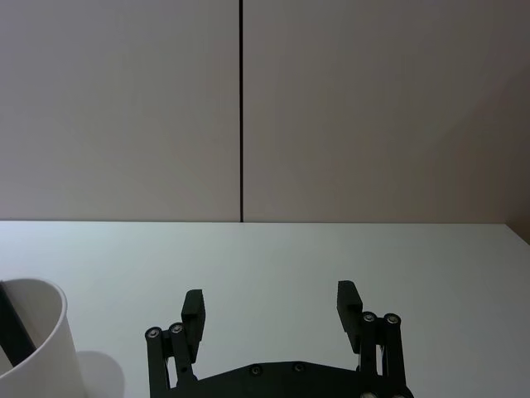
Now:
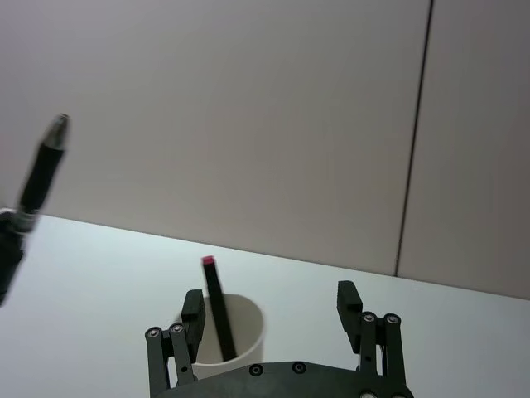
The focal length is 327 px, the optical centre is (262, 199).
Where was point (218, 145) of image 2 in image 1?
[49, 96]
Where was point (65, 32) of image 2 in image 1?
out of view
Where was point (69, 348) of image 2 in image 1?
out of view
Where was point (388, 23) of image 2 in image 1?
out of view
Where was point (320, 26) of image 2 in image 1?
out of view
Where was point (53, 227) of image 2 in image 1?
out of view
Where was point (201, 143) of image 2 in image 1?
[25, 93]
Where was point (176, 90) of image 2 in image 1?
out of view
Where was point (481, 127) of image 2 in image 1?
[338, 69]
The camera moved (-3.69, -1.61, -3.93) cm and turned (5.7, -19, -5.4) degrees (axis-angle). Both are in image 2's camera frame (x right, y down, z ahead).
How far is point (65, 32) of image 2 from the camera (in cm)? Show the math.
Match in image 1: out of view, so can't triangulate
Estimated depth: about 50.3 cm
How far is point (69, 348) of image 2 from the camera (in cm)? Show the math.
Match in image 1: out of view, so can't triangulate
Estimated depth: about 41.5 cm
